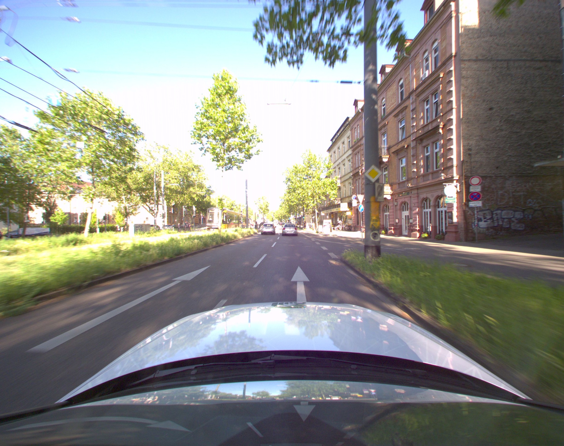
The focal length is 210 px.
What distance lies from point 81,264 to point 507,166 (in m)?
21.9

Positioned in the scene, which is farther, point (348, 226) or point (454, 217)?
point (348, 226)

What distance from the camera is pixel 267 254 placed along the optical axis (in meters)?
9.90

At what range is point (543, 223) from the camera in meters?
14.0

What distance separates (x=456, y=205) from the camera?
1411 cm

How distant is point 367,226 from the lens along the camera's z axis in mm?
27245

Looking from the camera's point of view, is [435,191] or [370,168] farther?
[435,191]

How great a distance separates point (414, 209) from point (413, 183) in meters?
2.24

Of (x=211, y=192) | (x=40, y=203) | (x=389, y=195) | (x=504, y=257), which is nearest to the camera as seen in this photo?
(x=504, y=257)

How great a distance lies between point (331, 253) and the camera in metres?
10.3

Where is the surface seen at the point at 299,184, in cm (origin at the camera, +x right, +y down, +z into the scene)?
(243, -630, 3652)

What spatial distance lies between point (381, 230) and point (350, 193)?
11.4m

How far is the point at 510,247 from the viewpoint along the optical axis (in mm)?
10544

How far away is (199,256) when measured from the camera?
30.6 ft

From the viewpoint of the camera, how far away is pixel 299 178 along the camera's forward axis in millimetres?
34504

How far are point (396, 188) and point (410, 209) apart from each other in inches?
111

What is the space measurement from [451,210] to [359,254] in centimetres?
1102

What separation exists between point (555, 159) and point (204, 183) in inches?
2269

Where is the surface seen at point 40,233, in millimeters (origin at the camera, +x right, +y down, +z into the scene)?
(-37953, 1795, 32570)

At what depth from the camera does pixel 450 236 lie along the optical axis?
14454 mm

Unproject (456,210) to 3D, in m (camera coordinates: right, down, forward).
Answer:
(11.41, -0.71, 14.14)

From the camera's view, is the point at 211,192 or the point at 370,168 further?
the point at 211,192

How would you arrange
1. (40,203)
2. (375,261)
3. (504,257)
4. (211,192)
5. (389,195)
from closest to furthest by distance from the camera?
(375,261), (504,257), (389,195), (40,203), (211,192)
